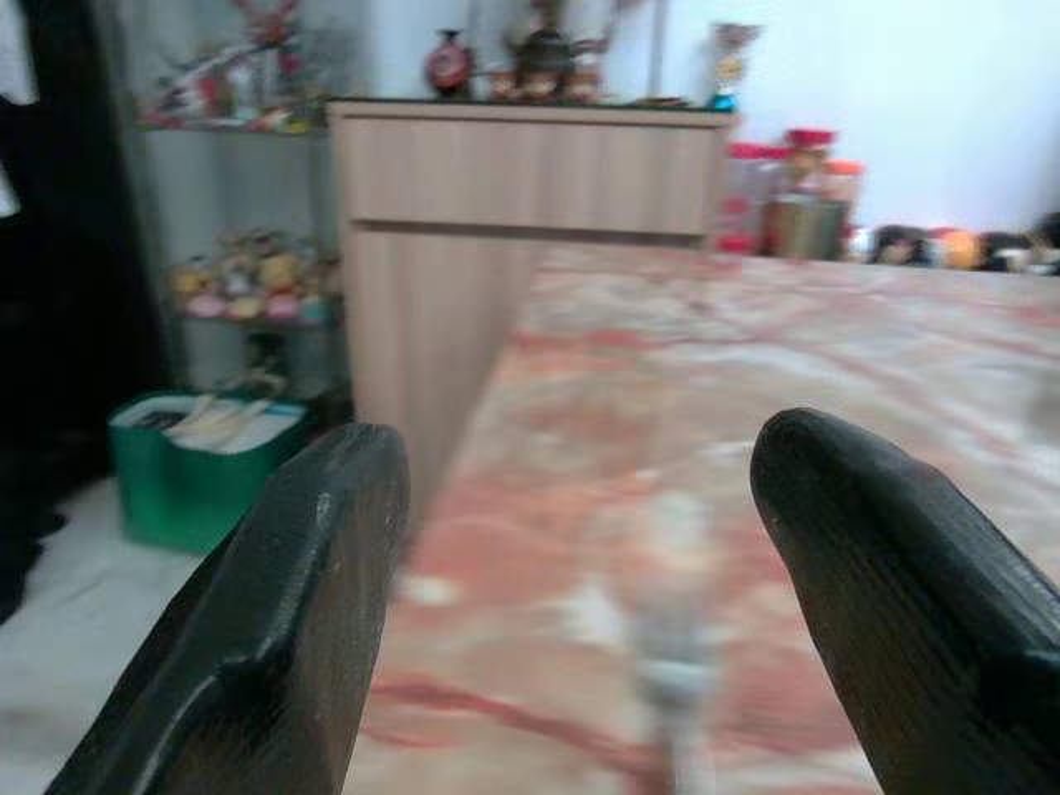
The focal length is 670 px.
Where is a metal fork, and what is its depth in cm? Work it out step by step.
Pixel: (674, 679)
Edges: (644, 697), (708, 694)
Size in pixels = √((708 − 644)² + (697 − 694)²) = 64 px
Real size ≈ 2.3 cm
Distance = focal length × real size / size in pixels = 670 × 2.3 / 64 = 24.1 cm
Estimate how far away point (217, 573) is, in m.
0.063
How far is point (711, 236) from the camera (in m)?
1.019
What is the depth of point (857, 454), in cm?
8.1
